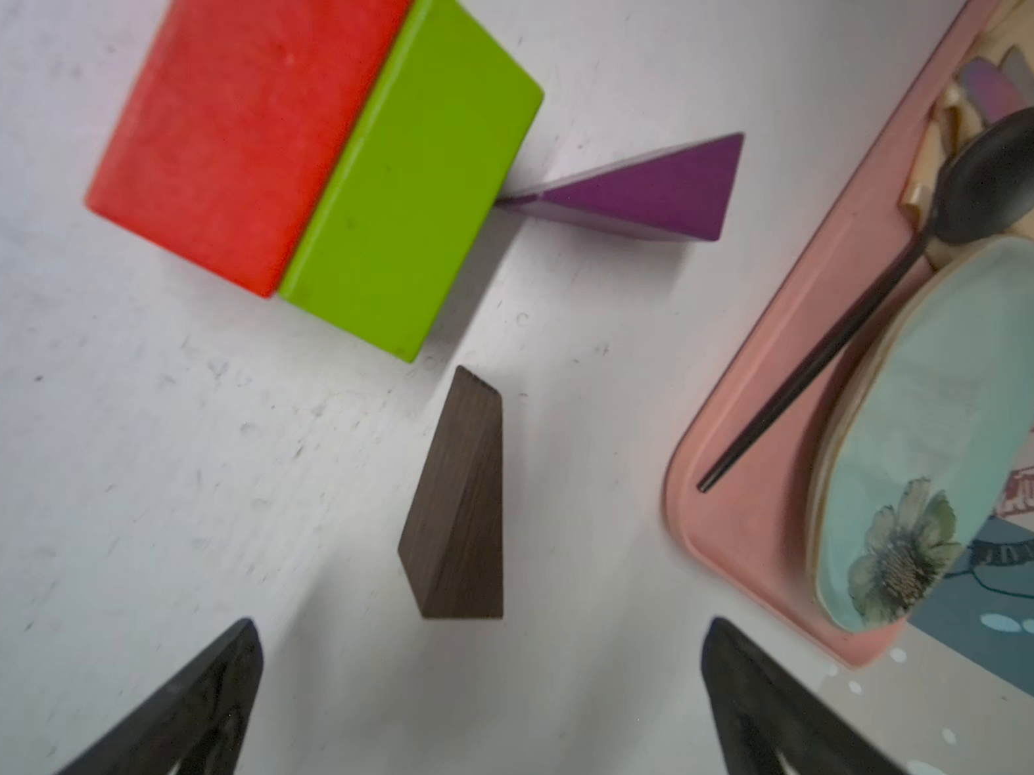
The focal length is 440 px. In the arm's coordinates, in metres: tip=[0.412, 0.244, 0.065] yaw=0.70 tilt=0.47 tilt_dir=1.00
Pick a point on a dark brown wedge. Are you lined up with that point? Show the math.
Dark brown wedge: at (459, 499)
Spot straight below the gripper: (447, 570)
Error right in the image ≈ 0.003 m
Error up in the image ≈ 0.018 m
Image right, in the arm's axes = (cos(yaw), sin(yaw)) = (cos(0.70), sin(0.70)) = (0.765, 0.644)
Image up, in the arm's axes = (-sin(yaw), cos(yaw)) = (-0.644, 0.765)
Move = error right × image right + error up × image up = 0.003 × (0.765, 0.644) + 0.018 × (-0.644, 0.765) = (-0.009, 0.016) m
Target = tip + move = (0.412, 0.244) + (-0.009, 0.016) = (0.403, 0.260) m
Length of the move = √((-0.009)² + 0.016²) = 0.018 m
Lined up (within 0.02 m)? 0.018 < 0.02, so yes
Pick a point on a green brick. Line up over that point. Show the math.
Green brick: at (408, 197)
Spot straight below the gripper: (447, 570)
Error right in the image ≈ -0.006 m
Error up in the image ≈ 0.084 m
Image right, in the arm's axes = (cos(yaw), sin(yaw)) = (cos(0.70), sin(0.70)) = (0.765, 0.644)
Image up, in the arm's axes = (-sin(yaw), cos(yaw)) = (-0.644, 0.765)
Move = error right × image right + error up × image up = -0.006 × (0.765, 0.644) + 0.084 × (-0.644, 0.765) = (-0.059, 0.060) m
Target = tip + move = (0.412, 0.244) + (-0.059, 0.060) = (0.353, 0.304) m
Length of the move = √((-0.059)² + 0.060²) = 0.084 m
Lined up before the move (within 0.02 m)? 0.084 ≥ 0.02, so no
